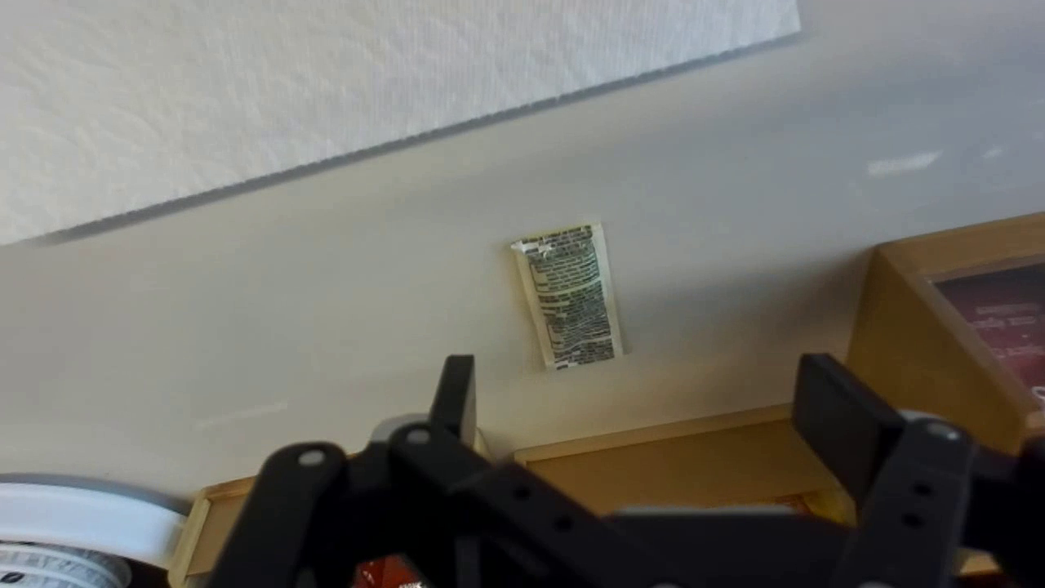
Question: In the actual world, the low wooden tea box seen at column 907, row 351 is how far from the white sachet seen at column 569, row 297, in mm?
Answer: About 138 mm

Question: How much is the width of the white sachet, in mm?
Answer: About 36 mm

